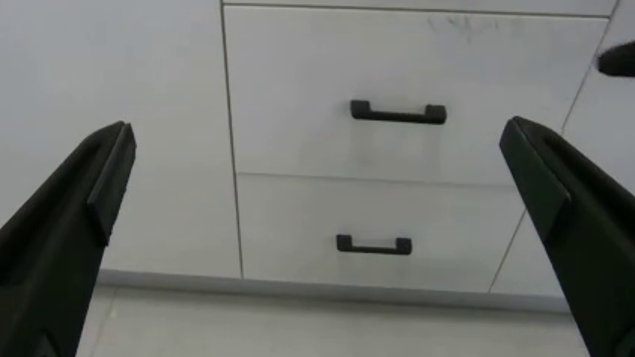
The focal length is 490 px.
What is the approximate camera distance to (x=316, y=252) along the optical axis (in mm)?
692

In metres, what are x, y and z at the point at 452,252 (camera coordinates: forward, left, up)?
(0.693, -0.182, -0.101)

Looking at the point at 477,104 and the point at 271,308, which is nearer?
the point at 477,104

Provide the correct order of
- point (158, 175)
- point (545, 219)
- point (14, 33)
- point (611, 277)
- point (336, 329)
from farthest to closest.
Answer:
point (336, 329)
point (158, 175)
point (14, 33)
point (545, 219)
point (611, 277)

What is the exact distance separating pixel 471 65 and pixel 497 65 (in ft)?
0.085

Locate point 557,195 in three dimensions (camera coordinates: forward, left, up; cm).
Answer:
(10.9, -5.1, -0.4)

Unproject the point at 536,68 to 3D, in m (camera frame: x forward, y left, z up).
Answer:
(0.524, -0.224, 0.113)

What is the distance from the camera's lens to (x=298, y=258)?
70.1 centimetres

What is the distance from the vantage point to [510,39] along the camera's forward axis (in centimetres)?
50.5

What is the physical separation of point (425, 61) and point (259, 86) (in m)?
0.175

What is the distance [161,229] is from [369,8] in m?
0.393

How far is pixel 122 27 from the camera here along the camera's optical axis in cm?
49.1

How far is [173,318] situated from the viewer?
764 mm

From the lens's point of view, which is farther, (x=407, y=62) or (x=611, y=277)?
(x=407, y=62)

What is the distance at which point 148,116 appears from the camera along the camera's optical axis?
554 mm

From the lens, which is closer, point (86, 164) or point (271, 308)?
point (86, 164)

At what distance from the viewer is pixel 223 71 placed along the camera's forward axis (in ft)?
1.710

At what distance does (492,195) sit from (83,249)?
0.593m

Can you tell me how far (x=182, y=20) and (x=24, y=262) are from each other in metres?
0.445

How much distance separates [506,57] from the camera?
516 millimetres

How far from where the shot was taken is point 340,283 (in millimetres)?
732

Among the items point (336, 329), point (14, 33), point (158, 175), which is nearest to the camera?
point (14, 33)

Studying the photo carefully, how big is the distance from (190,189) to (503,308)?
1.710 feet
